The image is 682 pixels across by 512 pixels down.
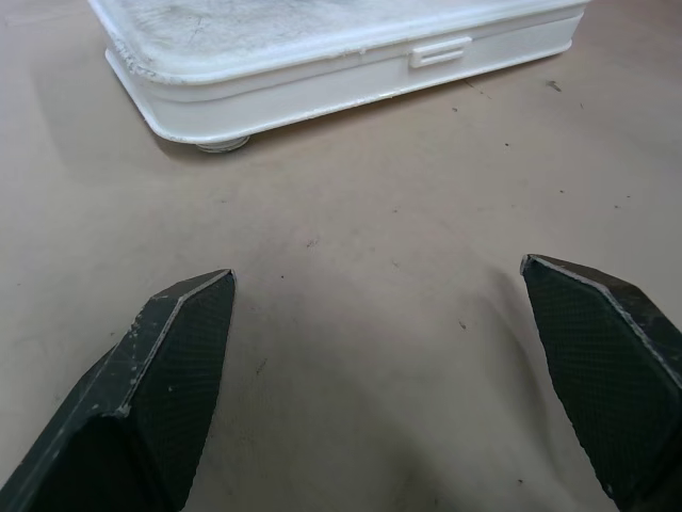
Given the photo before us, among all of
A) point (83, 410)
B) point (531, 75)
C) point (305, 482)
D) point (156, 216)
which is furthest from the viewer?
point (531, 75)

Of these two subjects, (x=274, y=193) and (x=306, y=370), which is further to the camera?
(x=274, y=193)

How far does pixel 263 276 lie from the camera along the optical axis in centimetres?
11.1

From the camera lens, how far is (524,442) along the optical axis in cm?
8.7

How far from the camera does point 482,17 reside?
15.7 cm

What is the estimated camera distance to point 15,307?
0.331 ft

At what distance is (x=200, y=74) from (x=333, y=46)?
1.67 inches

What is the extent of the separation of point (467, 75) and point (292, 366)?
5.57 inches

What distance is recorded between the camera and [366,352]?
3.91 inches

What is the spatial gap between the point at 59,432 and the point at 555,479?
8.8 centimetres

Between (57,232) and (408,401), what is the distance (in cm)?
10.6

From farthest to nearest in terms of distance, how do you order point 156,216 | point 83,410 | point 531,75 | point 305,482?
1. point 531,75
2. point 156,216
3. point 305,482
4. point 83,410

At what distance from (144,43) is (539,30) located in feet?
0.523

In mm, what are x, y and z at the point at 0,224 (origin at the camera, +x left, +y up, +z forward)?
(96, 9, 117)

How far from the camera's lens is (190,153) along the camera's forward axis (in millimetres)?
143

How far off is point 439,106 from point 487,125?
0.021 meters

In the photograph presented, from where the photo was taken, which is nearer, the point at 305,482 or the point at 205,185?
the point at 305,482

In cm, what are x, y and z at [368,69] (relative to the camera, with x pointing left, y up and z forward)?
(-0.9, 6.5, 14.4)

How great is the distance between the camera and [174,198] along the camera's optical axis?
0.128 m

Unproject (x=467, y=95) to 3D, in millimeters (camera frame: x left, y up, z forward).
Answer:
(-53, 68, 176)

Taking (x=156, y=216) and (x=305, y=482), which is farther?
(x=156, y=216)

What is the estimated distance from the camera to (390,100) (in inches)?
6.65

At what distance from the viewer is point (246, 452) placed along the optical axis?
0.085 metres
